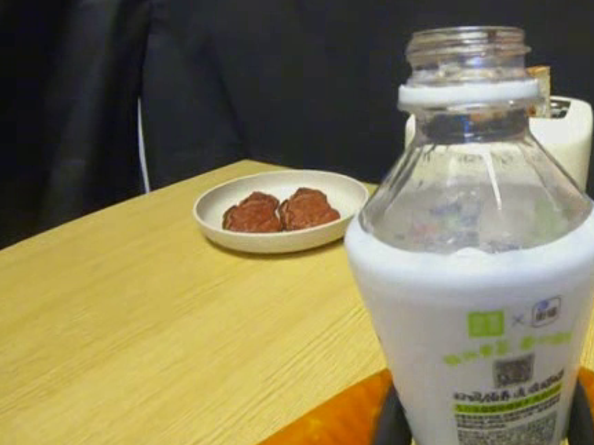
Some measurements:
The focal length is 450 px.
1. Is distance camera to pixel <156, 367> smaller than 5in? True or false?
False.
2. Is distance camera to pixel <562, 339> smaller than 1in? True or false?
False.
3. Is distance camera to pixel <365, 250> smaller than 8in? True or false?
True.
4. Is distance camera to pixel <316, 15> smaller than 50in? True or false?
True.
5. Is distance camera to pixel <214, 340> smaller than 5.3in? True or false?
False.
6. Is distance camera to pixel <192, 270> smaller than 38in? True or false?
True.
